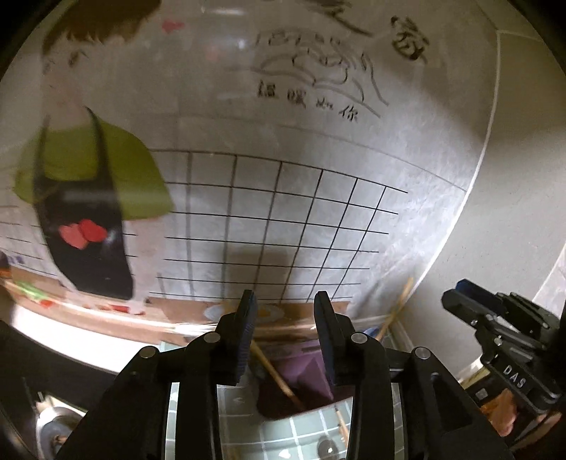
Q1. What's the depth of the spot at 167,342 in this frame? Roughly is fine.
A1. 291 millimeters

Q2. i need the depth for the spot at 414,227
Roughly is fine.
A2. 270 millimeters

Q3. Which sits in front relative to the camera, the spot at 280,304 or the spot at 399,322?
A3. the spot at 280,304

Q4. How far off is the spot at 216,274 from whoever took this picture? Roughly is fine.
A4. 248 millimeters

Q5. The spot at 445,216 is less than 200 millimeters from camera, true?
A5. nope

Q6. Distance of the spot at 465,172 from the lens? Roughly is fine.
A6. 230 millimeters

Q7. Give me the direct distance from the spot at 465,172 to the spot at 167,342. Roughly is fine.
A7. 538 millimeters

